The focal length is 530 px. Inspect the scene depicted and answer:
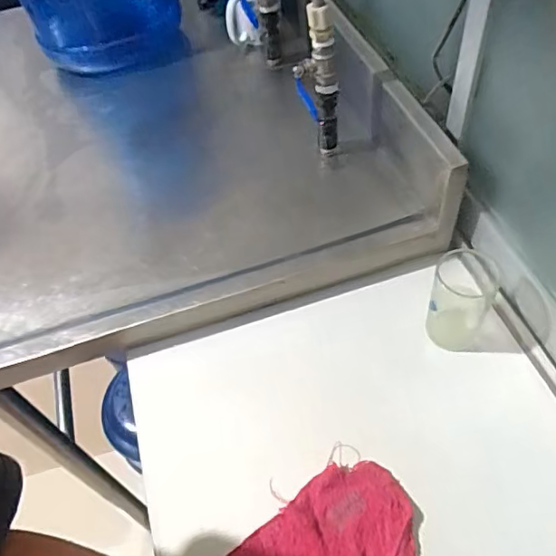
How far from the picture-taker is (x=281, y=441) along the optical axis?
0.636m

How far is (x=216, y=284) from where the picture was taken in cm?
60.7

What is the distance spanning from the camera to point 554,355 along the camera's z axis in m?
0.540

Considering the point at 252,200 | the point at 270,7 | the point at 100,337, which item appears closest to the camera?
the point at 100,337

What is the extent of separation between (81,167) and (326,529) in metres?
0.588

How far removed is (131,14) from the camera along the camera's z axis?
857 millimetres

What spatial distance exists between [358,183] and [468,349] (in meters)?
0.262

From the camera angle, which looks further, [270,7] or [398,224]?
[270,7]

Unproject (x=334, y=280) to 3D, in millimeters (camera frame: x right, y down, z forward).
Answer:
(68, 3, 637)

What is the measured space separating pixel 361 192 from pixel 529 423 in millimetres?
339

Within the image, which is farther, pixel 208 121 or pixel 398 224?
pixel 208 121

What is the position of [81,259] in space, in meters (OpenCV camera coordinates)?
(-0.242, -0.023, 0.651)

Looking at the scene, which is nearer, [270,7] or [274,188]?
[274,188]

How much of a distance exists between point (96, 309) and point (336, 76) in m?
0.387

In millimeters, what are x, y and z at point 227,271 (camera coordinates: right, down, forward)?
(-59, -8, 622)

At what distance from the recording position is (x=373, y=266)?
2.083 ft

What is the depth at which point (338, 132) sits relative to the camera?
721 mm

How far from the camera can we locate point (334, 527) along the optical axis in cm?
48.2

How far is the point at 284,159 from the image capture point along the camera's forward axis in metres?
0.718

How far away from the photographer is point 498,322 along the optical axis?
23.81 inches

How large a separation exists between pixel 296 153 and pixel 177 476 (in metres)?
0.436

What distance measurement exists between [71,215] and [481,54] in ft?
1.747

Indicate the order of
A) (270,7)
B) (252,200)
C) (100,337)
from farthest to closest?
(270,7)
(252,200)
(100,337)
